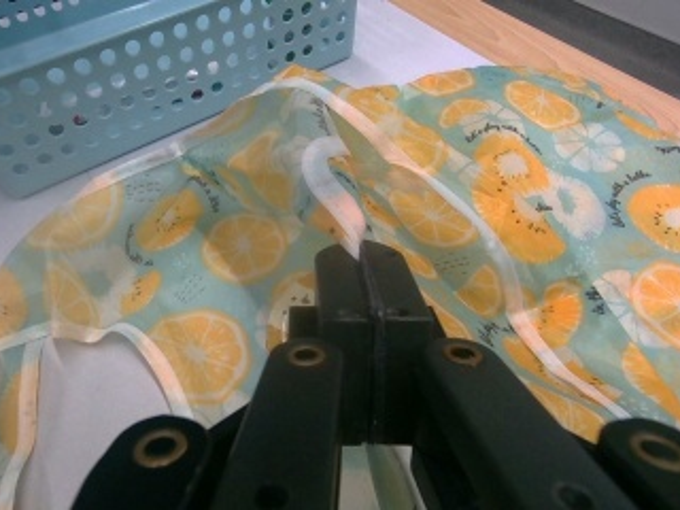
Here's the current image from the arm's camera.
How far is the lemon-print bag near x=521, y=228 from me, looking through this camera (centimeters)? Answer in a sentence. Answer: I'd estimate 24.8 cm.
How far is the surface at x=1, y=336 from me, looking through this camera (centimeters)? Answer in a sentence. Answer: I'd estimate 22.0 cm.
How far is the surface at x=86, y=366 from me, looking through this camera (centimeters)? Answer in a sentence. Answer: I'd estimate 21.8 cm.
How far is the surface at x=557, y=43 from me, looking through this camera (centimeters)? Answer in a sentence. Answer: I'd estimate 41.7 cm.
